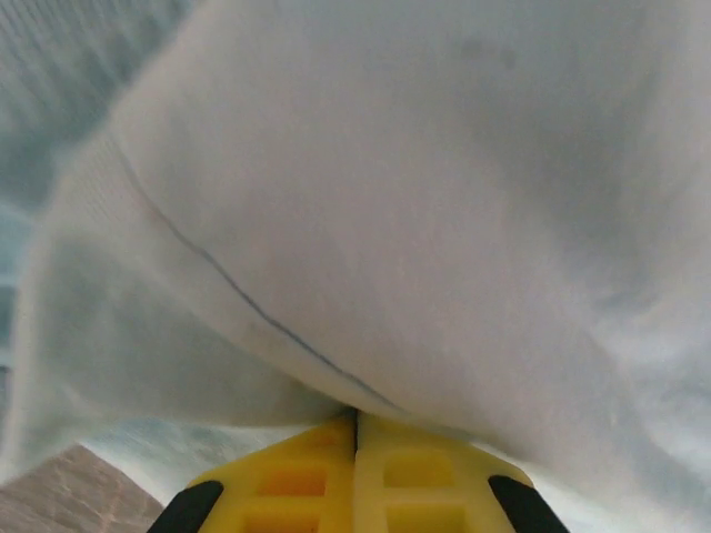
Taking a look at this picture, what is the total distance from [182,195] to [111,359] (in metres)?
0.038

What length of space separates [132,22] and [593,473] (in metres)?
0.119

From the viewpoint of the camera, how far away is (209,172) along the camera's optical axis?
0.242 ft

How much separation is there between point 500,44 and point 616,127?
2.3cm

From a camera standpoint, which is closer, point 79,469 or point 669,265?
point 669,265

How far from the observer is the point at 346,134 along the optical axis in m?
0.071

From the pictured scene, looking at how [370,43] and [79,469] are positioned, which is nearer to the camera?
[370,43]

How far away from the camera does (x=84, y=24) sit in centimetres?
6.7

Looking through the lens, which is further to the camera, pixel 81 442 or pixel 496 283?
pixel 81 442

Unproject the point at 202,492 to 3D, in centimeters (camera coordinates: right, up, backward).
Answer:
(-2.1, -3.2, -6.2)

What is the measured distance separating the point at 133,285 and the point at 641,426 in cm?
10.5

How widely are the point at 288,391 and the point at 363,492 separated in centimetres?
3.2

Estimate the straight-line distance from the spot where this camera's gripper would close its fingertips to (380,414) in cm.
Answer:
1.3

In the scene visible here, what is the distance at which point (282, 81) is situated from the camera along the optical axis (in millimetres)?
69

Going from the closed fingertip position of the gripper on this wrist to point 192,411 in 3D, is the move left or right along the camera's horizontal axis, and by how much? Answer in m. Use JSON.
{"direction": "left", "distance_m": 0.034}

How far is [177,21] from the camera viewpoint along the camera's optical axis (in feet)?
0.216

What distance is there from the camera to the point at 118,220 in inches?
3.00

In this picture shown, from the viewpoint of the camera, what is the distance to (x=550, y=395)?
8.4 centimetres

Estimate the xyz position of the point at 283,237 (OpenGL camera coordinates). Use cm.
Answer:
(-1.1, 0.5, -7.6)

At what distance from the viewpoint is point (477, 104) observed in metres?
0.068

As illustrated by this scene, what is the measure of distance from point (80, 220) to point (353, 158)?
0.050 m

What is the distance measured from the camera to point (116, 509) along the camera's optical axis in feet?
0.378

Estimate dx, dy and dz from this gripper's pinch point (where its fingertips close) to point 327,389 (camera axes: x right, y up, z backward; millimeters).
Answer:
(-6, 12, 10)

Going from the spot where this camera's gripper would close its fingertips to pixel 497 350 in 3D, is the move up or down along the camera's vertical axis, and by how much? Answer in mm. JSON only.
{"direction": "up", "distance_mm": 19}

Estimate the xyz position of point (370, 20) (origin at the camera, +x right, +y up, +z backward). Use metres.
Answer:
(0.003, 0.037, -0.064)
